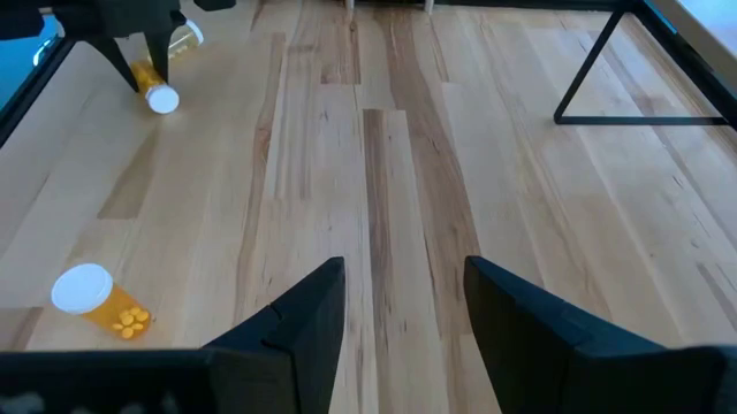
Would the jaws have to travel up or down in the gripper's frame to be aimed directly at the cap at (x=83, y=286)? Down.
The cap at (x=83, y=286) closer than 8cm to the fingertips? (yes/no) No.
